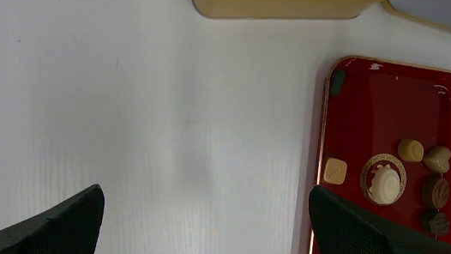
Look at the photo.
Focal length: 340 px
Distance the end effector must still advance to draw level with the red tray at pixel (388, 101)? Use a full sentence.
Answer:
The fingertips would draw level with the red tray after a forward move of 0.187 m.
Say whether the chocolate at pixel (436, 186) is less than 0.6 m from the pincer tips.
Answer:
yep
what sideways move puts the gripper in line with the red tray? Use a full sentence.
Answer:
The side-to-side move that centers the gripper on the red tray is 0.191 m right.
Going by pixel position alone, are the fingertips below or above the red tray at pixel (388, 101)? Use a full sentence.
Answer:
In the photo, the fingertips are below the red tray at pixel (388, 101).
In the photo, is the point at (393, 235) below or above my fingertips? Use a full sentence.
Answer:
In the photo, the point at (393, 235) is below the fingertips.
